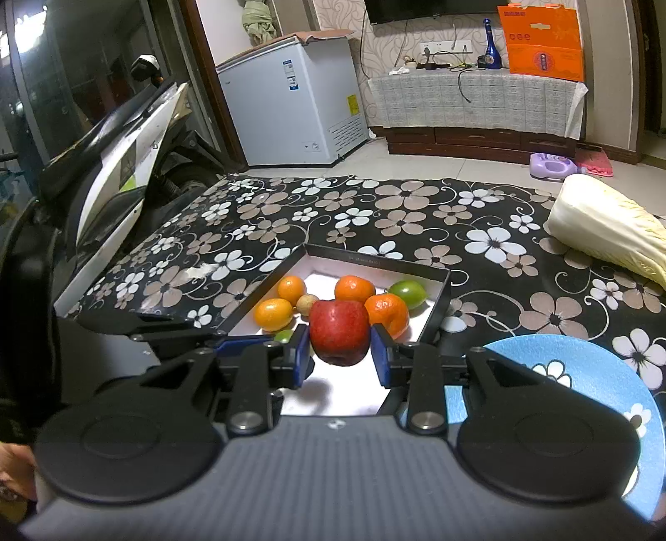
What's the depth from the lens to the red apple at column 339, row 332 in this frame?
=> approximately 0.136 metres
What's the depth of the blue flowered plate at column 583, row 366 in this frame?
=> approximately 0.169 metres
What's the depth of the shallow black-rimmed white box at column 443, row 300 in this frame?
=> approximately 0.256 metres
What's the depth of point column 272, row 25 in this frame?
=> approximately 1.932 metres
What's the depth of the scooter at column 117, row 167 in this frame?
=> approximately 0.875 metres
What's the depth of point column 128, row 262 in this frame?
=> approximately 0.541 metres
